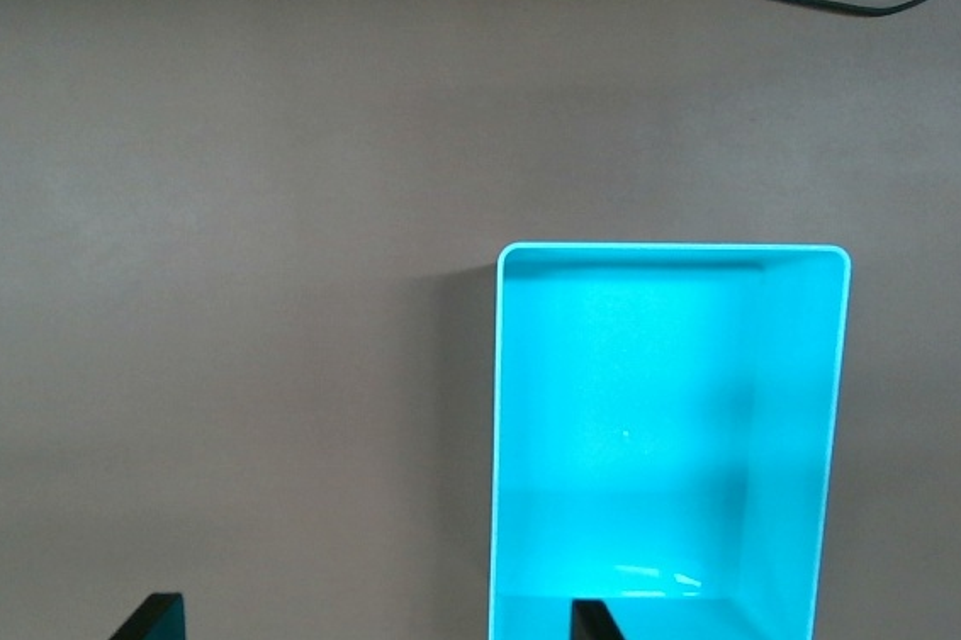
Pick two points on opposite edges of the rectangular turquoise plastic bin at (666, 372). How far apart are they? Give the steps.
True span ≈ 25.1 cm
Edge pixels: (495, 454), (829, 462)
Apparent span = √((829 − 495)² + (462 − 454)²) = 334 px
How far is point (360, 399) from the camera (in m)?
0.568
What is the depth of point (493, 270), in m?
0.548
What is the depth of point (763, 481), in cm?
54.1
